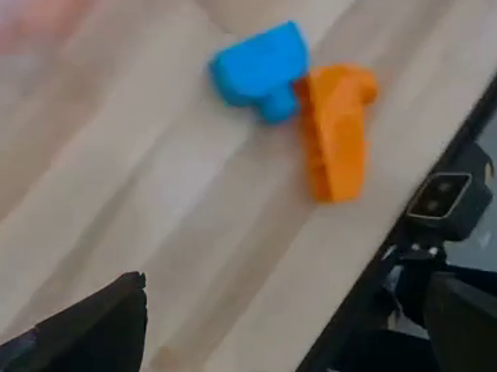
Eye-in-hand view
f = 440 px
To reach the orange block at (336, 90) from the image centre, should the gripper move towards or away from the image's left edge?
away from

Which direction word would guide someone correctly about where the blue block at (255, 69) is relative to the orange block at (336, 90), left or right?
left

